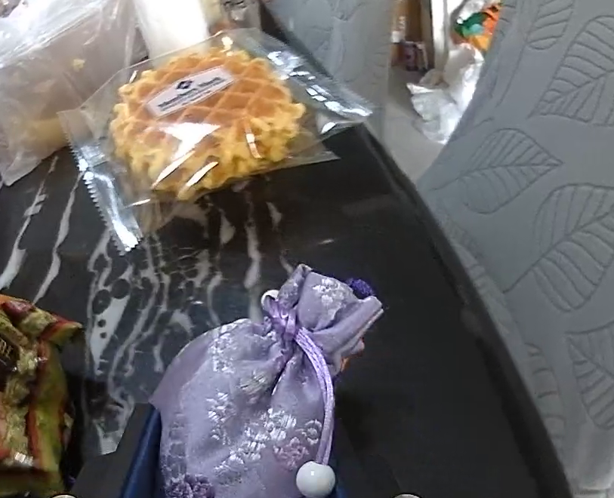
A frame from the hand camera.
[request] Compared with the spot at pixel (273, 73), is the spot at pixel (527, 274) farther from the camera?
[reply] Yes
[request] Next, the distance between the spot at pixel (527, 274) and the spot at pixel (74, 444).
[reply] 0.372 metres
[request] Need depth of the spot at pixel (454, 294) from the camera.
[reply] 0.170 metres
[request] Give me the range from the camera to the spot at pixel (108, 110).
[reply] 0.216 metres
[request] Quick sanity check: the spot at pixel (396, 204) more than 0.3 metres out from the camera?
[reply] No
[request] If I drew a straight line from the spot at pixel (108, 110) to the spot at pixel (273, 73), how long would it be?
[reply] 0.086 metres
